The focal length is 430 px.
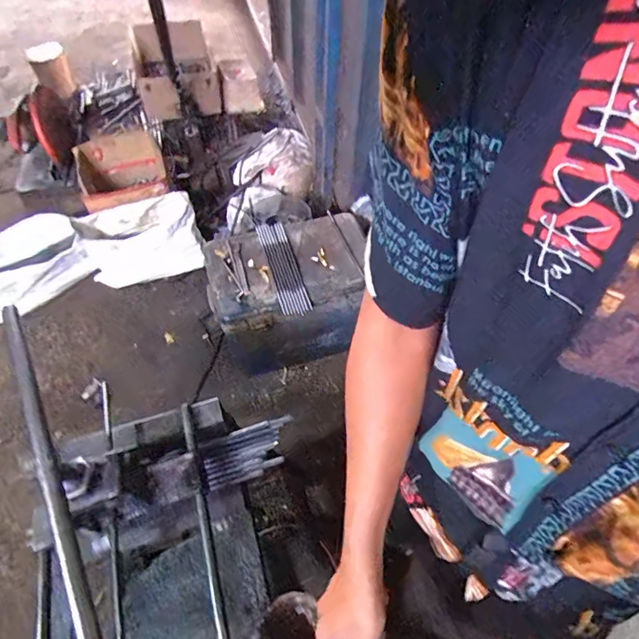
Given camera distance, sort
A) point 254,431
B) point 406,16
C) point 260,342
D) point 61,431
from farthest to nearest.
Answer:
point 61,431 → point 260,342 → point 254,431 → point 406,16

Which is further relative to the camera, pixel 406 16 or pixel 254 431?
pixel 254 431

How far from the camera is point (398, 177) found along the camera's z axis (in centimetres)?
27.1

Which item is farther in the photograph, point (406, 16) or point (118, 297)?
point (118, 297)

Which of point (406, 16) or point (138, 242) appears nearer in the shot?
point (406, 16)

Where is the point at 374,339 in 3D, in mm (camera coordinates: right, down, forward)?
(51, 18, 399)

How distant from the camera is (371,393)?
413 mm

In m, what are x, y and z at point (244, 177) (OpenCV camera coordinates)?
(-0.307, -0.582, 1.771)

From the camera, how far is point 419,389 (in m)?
0.41

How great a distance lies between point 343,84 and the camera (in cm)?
139.9

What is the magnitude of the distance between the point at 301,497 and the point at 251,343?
60.0 cm

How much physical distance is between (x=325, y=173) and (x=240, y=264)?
1.807 feet

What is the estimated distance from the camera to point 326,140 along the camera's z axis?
1509 mm

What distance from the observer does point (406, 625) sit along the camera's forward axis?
2.090 ft

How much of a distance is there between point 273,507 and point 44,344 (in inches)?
52.54

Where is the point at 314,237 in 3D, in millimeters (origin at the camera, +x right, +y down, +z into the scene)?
(-17, -260, 1365)

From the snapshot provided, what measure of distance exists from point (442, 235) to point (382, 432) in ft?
0.70

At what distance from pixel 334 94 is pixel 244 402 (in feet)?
3.47

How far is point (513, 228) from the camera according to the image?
0.686ft

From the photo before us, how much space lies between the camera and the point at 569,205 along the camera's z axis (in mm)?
181

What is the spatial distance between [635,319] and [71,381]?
5.509ft

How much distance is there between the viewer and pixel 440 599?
25.17 inches

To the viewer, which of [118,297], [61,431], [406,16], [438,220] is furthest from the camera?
[118,297]
